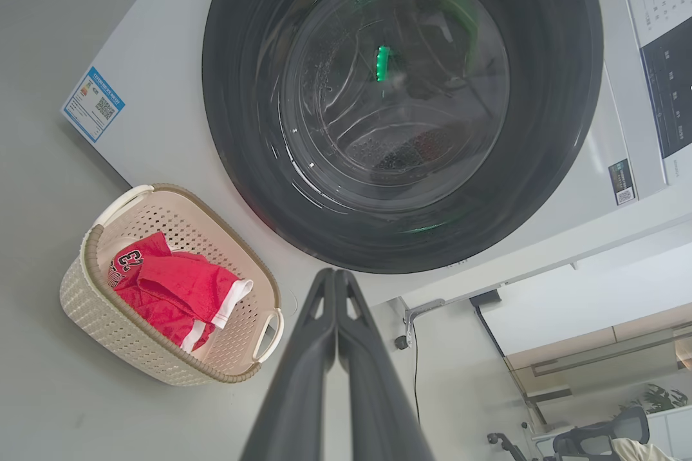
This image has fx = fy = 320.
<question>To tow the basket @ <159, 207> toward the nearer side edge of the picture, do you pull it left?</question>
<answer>Yes.</answer>
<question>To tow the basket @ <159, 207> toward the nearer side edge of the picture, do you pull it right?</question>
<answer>No.</answer>
